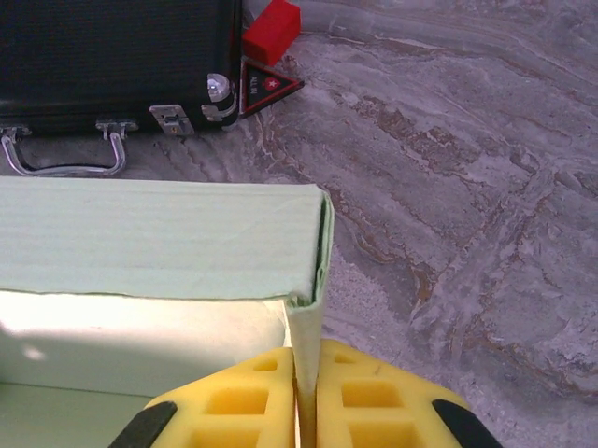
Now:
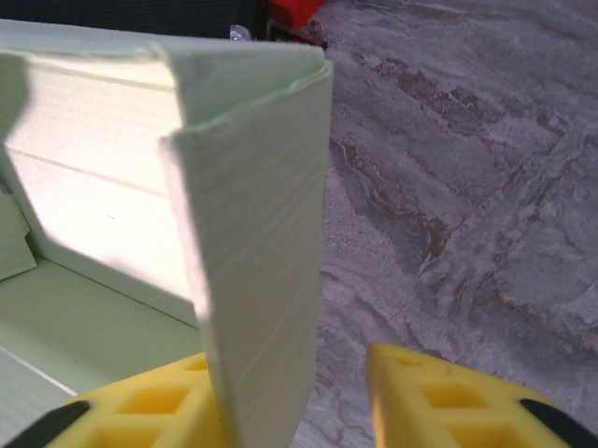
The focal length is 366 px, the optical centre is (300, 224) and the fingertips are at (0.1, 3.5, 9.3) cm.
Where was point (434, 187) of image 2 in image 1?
[420, 229]
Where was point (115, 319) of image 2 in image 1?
out of view
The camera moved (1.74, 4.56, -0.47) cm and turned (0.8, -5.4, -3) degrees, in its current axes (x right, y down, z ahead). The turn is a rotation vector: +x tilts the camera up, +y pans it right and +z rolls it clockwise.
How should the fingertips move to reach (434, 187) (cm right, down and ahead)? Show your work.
Same point in image 1: (420, 229)
Lens distortion: small
Without the rotation = (420, 229) rotated by (-0.8, 5.4, 3) degrees = (459, 242)
Parallax in y = 242 - 187 = 55 px
Pixels from centre = 242 - 224 = 18 px
Depth = (focal length * move down - pixels from centre * move ahead) / parallax = (366 * 4.56 - 18 * (-0.47)) / 55 = (1668.96 - (-8.46)) / 55 = 1677.42 / 55 = 30.5 cm
Right of the camera = (x - centre x) * depth / focal length = (434 - 300) * 30.5 / 366 = 11.2 cm
Down from the camera = (y - centre y) * depth / focal length = (187 - 224) * 30.5 / 366 = -3.1 cm
From the fingertips = (right, down, depth) - fingertips = (11.2, -3.1, 30.5) - (0.1, 3.5, 9.3) = (11.1, -6.6, 21.2) cm
Is that point where the fingertips would close? no
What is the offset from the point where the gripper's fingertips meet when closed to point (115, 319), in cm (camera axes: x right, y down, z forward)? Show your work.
Same point in image 1: out of view, so can't triangulate
Depth ~ 13.5 cm
Right of the camera = (x - centre x) * depth / focal length = (115 - 300) * 13.5 / 366 = -6.8 cm
Down from the camera = (y - centre y) * depth / focal length = (319 - 224) * 13.5 / 366 = 3.5 cm
From the fingertips = (right, down, depth) - fingertips = (-6.8, 3.5, 13.5) - (0.1, 3.5, 9.3) = (-6.9, 0.0, 4.2) cm
Is that point where the fingertips would close? no
